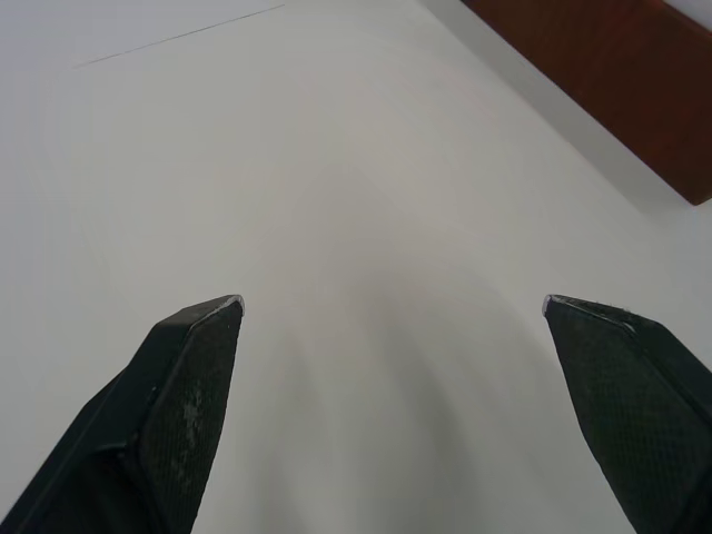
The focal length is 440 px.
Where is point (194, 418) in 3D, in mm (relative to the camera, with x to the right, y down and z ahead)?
(-26, 24, 70)

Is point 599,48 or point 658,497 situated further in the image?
point 599,48

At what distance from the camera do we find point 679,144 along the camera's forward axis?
167mm

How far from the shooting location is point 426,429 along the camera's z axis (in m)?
0.133

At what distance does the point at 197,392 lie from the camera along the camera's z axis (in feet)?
0.236

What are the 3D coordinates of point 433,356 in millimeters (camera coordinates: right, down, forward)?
(25, 30, 145)

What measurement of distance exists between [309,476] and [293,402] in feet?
0.072

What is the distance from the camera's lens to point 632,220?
170 mm

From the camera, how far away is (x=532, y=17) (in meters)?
0.202

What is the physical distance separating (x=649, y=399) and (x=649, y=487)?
13 mm

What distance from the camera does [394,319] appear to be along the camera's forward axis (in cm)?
15.2

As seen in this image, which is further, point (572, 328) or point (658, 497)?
point (572, 328)

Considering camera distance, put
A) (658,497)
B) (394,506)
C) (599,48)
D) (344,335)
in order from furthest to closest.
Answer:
(599,48) → (344,335) → (394,506) → (658,497)

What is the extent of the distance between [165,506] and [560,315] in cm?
7.9

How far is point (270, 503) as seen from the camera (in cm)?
11.9

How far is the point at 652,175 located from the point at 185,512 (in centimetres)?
20.3

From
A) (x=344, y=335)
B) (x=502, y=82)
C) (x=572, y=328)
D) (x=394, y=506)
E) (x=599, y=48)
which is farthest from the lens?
(x=502, y=82)

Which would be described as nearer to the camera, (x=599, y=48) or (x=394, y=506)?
(x=394, y=506)

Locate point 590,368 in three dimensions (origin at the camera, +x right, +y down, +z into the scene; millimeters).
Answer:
(43, 19, 81)

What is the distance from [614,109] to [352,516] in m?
0.187

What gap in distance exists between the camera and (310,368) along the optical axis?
14.2 cm

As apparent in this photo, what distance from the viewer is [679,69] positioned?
0.511ft
